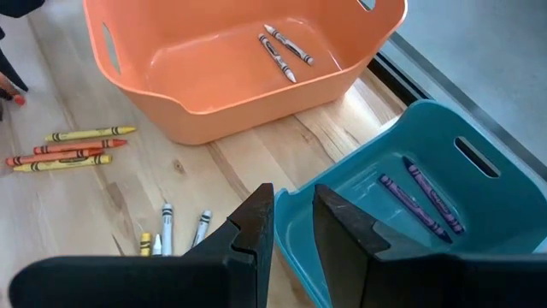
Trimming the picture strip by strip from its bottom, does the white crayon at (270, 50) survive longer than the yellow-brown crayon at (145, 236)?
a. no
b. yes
b
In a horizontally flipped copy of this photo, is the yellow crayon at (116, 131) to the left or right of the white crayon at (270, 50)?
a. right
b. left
a
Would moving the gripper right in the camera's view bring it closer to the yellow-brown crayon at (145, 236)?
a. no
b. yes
a
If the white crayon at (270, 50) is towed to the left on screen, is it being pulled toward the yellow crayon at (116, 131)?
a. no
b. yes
b
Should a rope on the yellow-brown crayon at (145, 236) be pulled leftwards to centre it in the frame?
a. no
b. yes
a
